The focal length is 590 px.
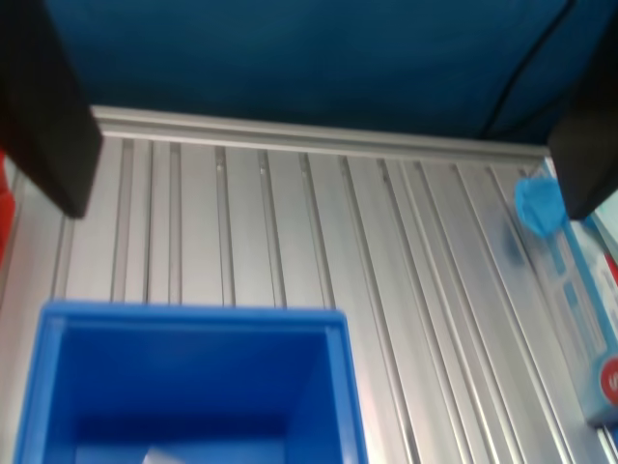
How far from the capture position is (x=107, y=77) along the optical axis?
58.6cm

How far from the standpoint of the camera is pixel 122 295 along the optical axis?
43.0 cm

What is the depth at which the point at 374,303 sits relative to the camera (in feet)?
1.568

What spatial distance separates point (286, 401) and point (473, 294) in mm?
213

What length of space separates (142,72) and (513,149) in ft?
1.306

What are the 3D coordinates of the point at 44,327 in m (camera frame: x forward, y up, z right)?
(0.275, -0.047, -0.122)

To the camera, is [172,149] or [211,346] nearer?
[211,346]

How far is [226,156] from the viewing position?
540 mm

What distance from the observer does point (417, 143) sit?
0.613m

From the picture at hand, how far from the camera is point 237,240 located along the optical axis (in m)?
0.484

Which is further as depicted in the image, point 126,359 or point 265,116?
point 265,116

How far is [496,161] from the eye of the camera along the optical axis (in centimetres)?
62.9

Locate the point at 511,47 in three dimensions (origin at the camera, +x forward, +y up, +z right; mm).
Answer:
(643, 193, 219)

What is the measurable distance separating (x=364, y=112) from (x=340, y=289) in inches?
10.66

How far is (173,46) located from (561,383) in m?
0.460

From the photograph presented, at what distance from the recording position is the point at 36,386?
0.851 feet

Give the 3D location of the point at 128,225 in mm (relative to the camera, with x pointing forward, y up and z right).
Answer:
(468, 0, -143)

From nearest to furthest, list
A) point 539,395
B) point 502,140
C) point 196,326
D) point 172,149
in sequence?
point 196,326 → point 539,395 → point 172,149 → point 502,140

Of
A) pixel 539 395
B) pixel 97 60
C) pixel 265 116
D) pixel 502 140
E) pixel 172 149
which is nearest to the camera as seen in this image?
pixel 539 395

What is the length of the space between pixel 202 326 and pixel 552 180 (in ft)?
1.225

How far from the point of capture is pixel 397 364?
0.448m

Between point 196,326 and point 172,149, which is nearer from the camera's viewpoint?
point 196,326

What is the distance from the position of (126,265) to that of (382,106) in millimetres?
359
